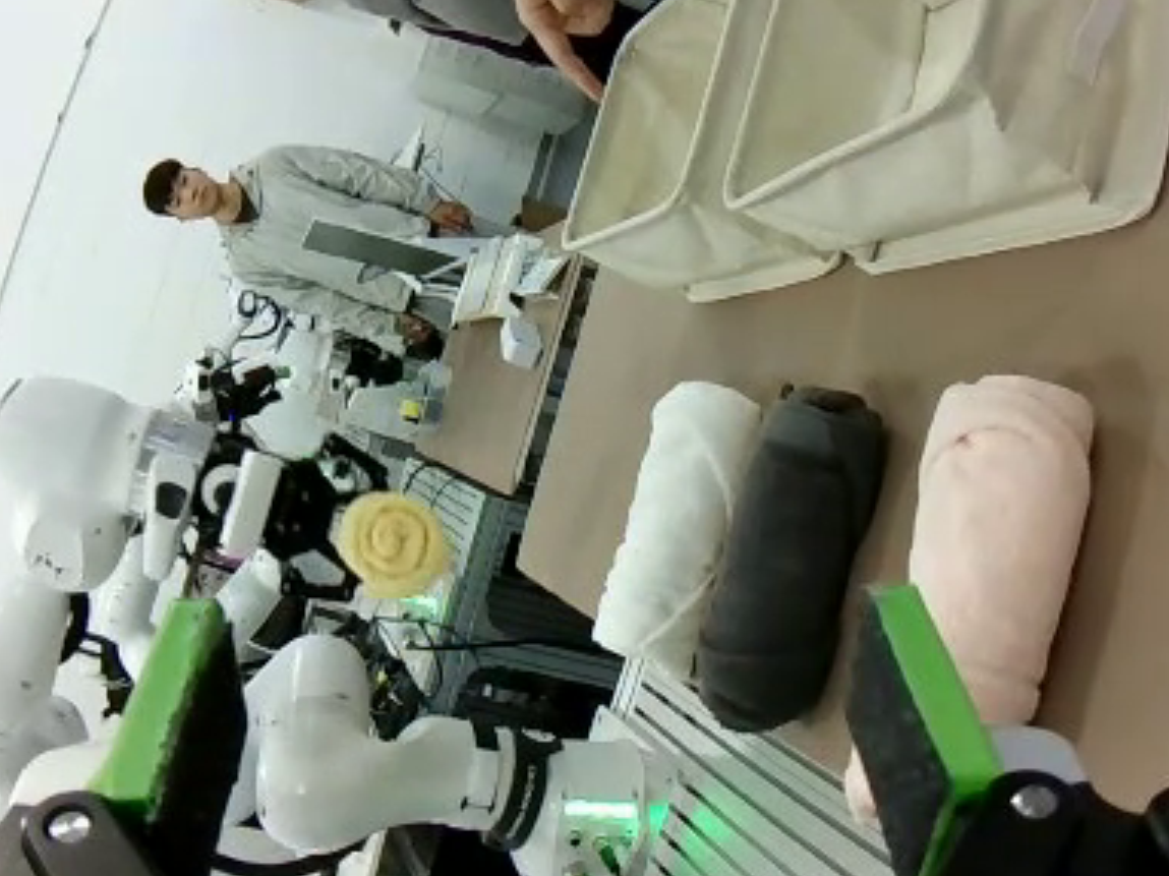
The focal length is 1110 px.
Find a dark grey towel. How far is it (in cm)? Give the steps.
Position in the image: (813, 480)
Edge pixels: (744, 728), (836, 392)
Size in the image = √((836 − 744)² + (728 − 392)²) = 348 px
Physical size ≈ 20.8 cm
Depth = focal length × physical size ÷ size in the image = 1110 × 20.8 ÷ 348 = 66.3 cm
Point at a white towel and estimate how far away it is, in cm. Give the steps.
Position in the image: (657, 587)
Edge pixels: (640, 655), (715, 385)
Size in the image = √((715 − 640)² + (655 − 385)²) = 280 px
Physical size ≈ 20.3 cm
Depth = focal length × physical size ÷ size in the image = 1110 × 20.3 ÷ 280 = 80.5 cm
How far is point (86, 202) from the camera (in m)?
4.332
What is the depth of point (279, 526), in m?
0.814
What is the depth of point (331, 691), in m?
1.014
